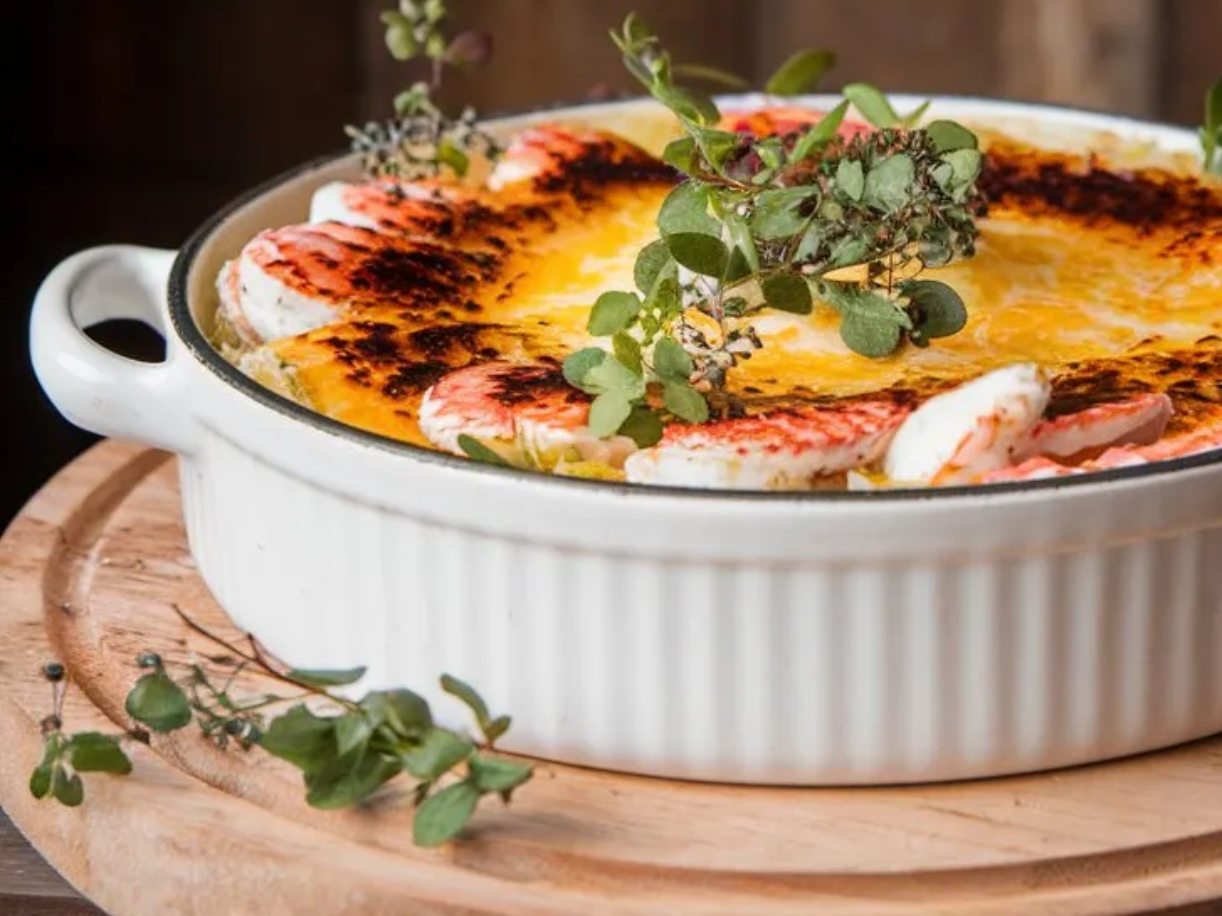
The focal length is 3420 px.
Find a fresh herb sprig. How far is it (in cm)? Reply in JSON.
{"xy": [294, 737], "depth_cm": 57.7}
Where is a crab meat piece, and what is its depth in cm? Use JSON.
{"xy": [772, 446], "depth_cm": 58.2}
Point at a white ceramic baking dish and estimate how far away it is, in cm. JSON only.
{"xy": [827, 570], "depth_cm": 57.7}
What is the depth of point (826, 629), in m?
0.581
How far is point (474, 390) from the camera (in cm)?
60.6
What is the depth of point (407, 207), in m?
0.712
